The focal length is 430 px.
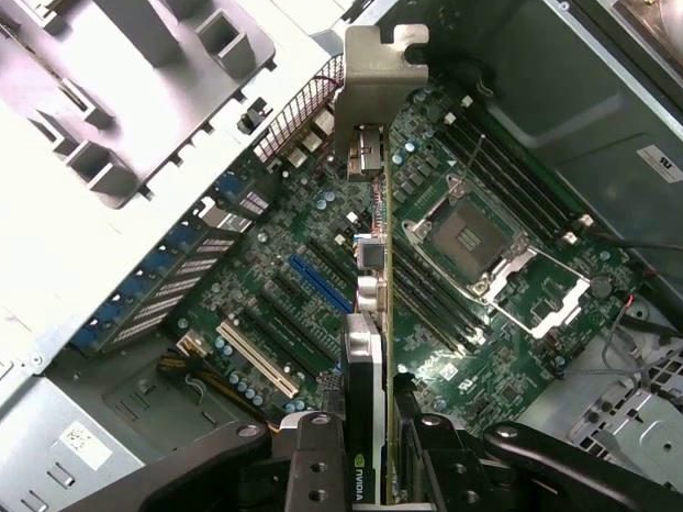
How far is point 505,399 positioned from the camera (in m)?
0.38

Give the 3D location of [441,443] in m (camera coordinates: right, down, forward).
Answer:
(0.024, 0.044, 0.101)

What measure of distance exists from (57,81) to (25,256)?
15.4 cm

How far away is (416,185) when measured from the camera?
14.55 inches

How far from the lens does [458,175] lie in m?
0.37

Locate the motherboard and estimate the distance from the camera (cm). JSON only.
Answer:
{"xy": [267, 265], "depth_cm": 37.0}

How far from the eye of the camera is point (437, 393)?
0.38 meters

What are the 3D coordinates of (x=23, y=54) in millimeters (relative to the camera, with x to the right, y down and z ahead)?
(-277, -176, 374)

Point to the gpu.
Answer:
(366, 353)

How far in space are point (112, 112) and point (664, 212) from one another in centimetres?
44.9

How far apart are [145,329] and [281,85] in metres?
0.22

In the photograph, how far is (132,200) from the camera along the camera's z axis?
38.4 centimetres

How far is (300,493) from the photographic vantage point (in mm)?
77

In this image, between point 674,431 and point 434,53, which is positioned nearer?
point 674,431

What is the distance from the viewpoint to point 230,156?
0.22 metres

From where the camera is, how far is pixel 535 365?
1.243 feet

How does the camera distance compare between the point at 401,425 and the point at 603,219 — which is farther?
the point at 603,219

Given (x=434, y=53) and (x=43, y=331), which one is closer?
(x=43, y=331)

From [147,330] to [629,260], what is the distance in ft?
1.36
